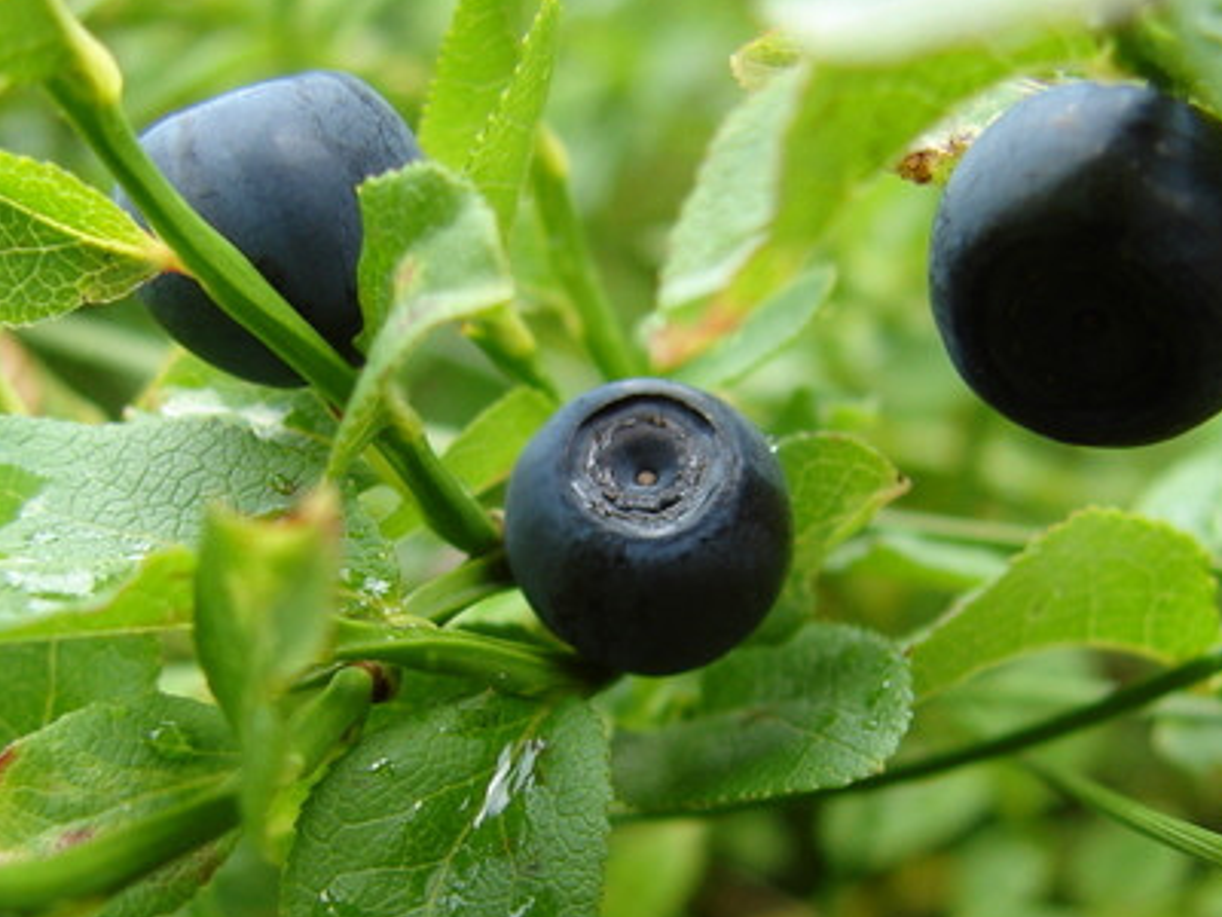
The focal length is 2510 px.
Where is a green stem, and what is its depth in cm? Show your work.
Location: (270, 310)
Endpoints: (50, 84), (490, 548)
Size in pixels = sqrt((490 - 50)**2 + (548 - 84)**2) = 639 px
Real size ~ 1.6 cm
Distance = focal length * real size / size in pixels = 2510 * 1.6 / 639 = 6.3 cm
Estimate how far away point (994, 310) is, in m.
0.06
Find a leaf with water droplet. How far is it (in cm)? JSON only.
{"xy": [447, 887], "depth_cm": 6.6}
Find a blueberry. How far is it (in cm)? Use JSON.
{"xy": [1110, 264], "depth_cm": 6.0}
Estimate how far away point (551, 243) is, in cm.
8.0
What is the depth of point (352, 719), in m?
0.07
